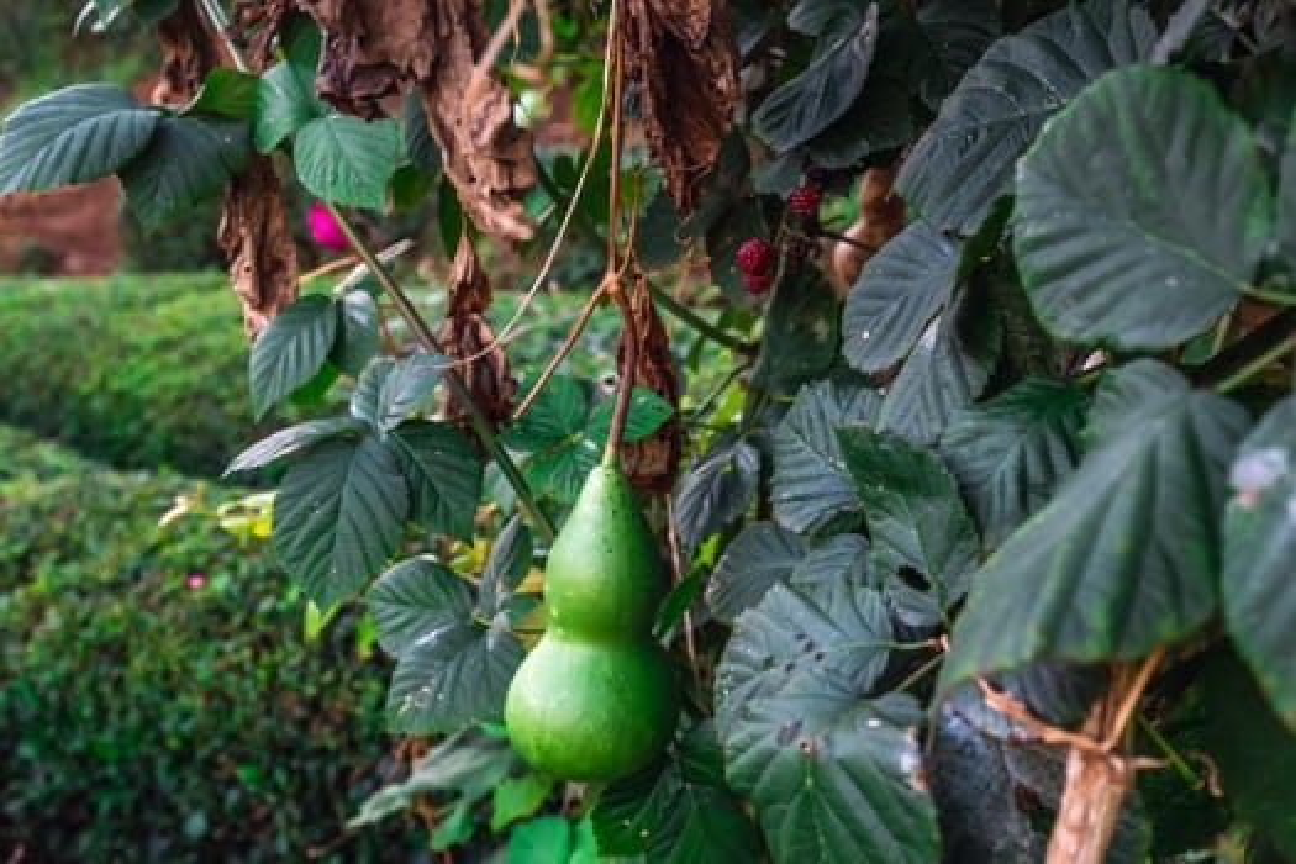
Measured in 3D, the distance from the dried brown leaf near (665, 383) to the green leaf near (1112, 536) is 17.5 inches.
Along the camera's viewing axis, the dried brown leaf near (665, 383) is 39.1 inches out.
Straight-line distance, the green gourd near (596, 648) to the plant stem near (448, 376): 9.3 inches.
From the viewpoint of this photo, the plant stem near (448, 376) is 38.5 inches away.
